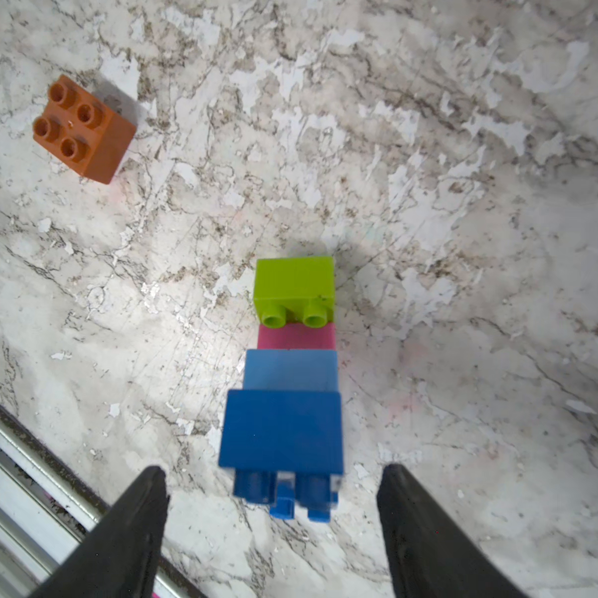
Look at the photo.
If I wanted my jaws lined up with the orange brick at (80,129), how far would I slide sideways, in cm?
left: 8.6
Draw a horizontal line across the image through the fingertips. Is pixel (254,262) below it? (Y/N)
N
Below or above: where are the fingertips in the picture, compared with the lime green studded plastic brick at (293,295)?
below
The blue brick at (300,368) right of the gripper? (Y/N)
Y
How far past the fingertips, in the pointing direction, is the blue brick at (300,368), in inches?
1.0
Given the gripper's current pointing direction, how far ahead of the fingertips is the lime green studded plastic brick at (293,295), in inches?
2.1
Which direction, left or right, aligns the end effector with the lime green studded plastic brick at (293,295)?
right
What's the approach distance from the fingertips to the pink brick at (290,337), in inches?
2.0
